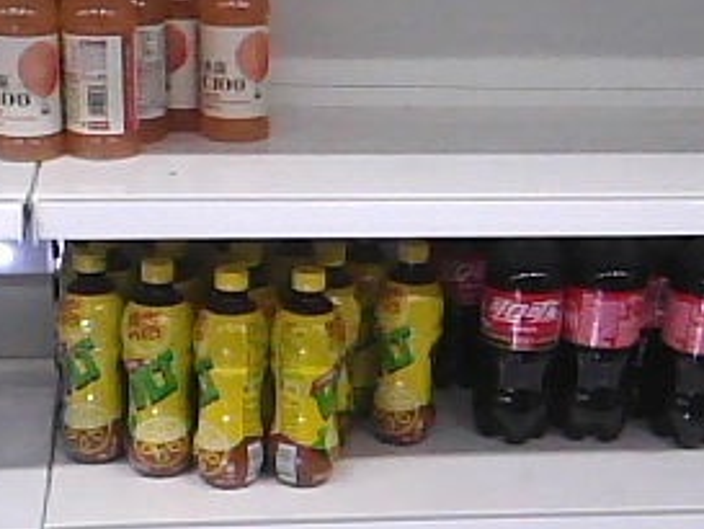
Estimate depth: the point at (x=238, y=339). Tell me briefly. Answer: Looks like 1.11 metres.
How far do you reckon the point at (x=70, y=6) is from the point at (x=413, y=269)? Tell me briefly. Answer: 0.39 metres
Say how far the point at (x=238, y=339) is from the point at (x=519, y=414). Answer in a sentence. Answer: It's about 0.31 metres.
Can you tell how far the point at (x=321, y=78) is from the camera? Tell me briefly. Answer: About 1.33 metres.
